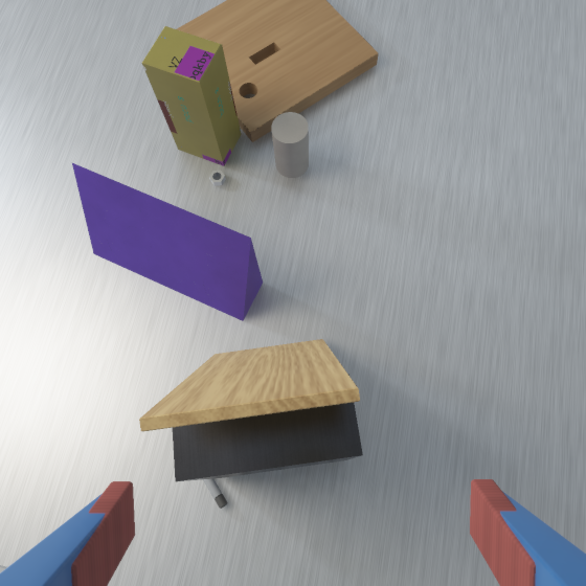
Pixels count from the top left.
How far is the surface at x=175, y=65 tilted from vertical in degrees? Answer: ~90 deg.
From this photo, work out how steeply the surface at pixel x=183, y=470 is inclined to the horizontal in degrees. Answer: ~0 deg.
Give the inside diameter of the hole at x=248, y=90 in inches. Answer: ~0.7 inches.
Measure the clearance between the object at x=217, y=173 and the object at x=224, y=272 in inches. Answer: ~2.7 inches.
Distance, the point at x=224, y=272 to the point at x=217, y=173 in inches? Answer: ~5.0 inches.
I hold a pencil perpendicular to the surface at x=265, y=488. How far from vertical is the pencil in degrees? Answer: ~0 deg.
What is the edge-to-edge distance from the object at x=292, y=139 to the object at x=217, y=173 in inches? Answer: ~2.0 inches.
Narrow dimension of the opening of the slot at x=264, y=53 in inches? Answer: ~0.5 inches.
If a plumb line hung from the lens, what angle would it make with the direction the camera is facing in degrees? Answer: ~19 deg.
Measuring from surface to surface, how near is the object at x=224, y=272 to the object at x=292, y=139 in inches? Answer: ~4.1 inches.
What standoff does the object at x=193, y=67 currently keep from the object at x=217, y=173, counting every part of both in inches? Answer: ~0.3 inches.
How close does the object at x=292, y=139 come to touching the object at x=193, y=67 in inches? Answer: ~1.7 inches.
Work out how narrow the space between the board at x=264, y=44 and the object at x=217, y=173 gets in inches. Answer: ~1.8 inches.
